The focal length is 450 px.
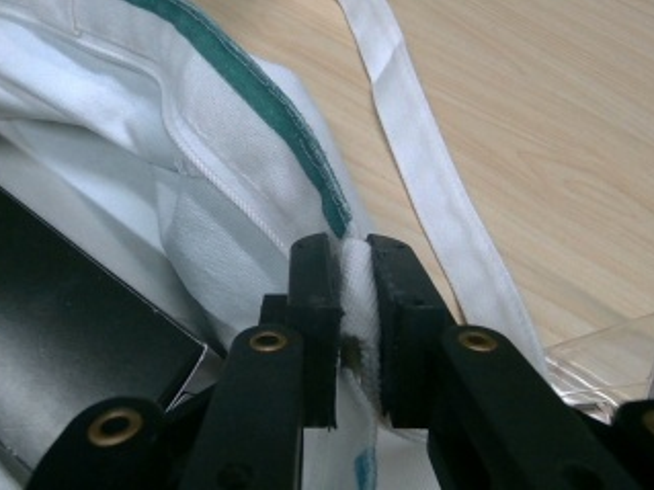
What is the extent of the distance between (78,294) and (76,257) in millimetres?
11

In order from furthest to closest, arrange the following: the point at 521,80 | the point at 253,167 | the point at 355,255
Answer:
1. the point at 521,80
2. the point at 253,167
3. the point at 355,255

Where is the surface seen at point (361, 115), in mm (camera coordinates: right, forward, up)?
(17, 226, 65)

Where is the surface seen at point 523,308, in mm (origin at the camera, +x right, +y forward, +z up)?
(84, 193, -27)

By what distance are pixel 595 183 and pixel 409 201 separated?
9.8 cm

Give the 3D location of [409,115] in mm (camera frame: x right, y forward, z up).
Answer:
(41, 225, 65)

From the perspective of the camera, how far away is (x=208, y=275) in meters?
0.127

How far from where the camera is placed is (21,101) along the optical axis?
17.9 centimetres

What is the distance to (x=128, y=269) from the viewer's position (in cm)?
18.1

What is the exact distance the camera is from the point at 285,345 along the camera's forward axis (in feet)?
0.230

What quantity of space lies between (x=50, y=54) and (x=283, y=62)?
0.365ft

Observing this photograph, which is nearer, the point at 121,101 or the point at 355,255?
the point at 355,255

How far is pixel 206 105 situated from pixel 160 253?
8.7cm

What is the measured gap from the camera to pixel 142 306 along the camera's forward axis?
0.392 ft

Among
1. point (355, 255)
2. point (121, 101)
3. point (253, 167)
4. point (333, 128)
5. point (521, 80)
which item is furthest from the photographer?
point (521, 80)

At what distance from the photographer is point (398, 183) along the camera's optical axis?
21.2 cm

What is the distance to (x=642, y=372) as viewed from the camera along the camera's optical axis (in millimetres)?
188

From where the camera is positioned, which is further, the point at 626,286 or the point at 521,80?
the point at 521,80

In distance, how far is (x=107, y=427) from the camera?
0.186 ft

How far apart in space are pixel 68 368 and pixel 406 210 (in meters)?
0.148

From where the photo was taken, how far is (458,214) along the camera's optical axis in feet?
0.674

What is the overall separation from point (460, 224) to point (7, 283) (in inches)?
6.78

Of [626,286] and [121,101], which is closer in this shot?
[121,101]
